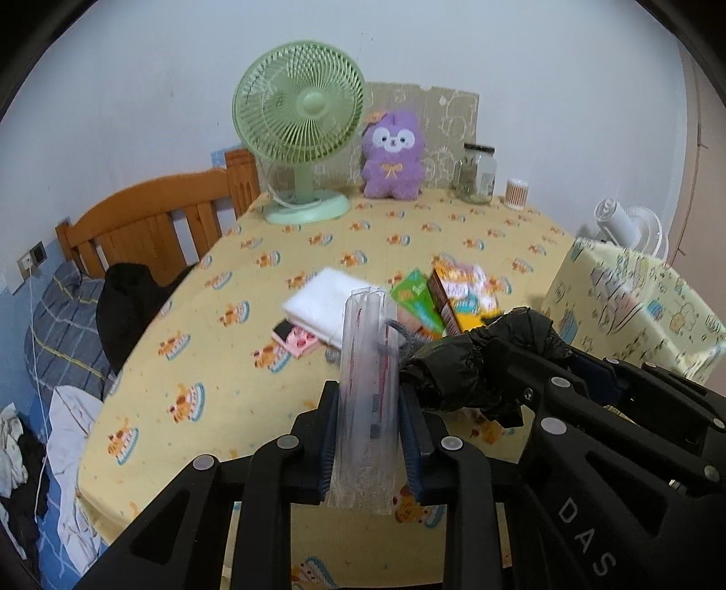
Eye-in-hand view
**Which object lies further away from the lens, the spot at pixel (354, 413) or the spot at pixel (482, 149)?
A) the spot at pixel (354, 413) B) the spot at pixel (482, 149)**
B

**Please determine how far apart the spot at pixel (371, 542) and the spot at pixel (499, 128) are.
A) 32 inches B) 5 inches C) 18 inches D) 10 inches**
A

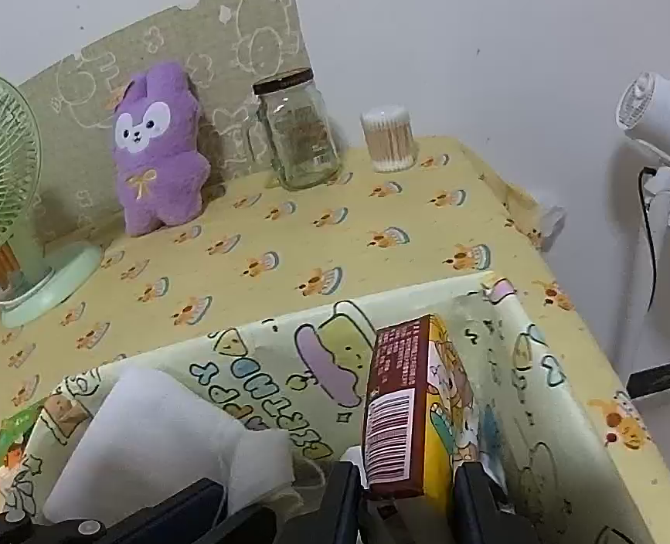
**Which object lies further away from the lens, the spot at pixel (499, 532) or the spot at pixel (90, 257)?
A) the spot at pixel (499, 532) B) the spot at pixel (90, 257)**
B

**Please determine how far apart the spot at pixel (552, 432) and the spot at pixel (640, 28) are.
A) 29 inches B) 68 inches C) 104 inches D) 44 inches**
A

